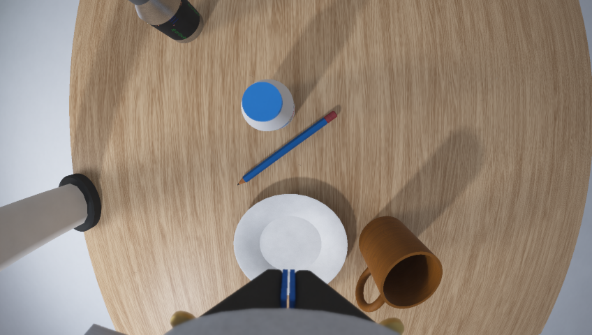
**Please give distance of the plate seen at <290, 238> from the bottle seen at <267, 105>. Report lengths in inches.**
7.5 inches

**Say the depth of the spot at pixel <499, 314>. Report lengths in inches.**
14.2 inches

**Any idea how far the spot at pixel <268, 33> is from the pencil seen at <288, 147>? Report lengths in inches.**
5.5 inches

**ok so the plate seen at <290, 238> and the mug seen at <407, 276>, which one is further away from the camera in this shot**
the plate

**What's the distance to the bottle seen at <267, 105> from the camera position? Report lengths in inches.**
7.7 inches

